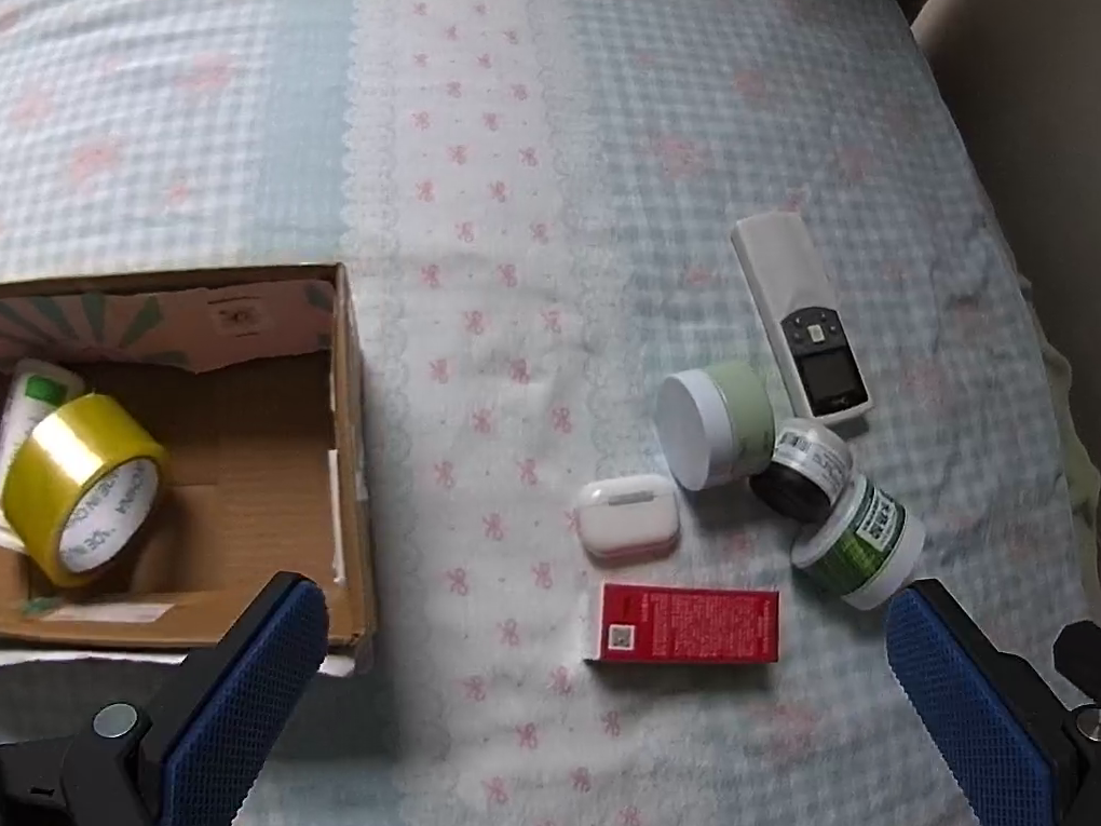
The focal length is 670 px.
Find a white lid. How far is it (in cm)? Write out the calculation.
Pixel: (696, 435)
Edges: (678, 372), (710, 483)
Size in the image = √((710 − 678)² + (483 − 372)²) = 116 px
True size ≈ 6.4 cm
Depth = focal length × true size ÷ size in the image = 670 × 6.4 ÷ 116 = 37.0 cm
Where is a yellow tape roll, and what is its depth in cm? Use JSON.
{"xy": [84, 478], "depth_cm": 22.8}
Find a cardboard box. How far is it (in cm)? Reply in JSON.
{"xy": [234, 367], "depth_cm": 34.1}
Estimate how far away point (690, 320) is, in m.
0.43
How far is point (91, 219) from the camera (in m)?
0.34
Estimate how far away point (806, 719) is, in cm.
36.7
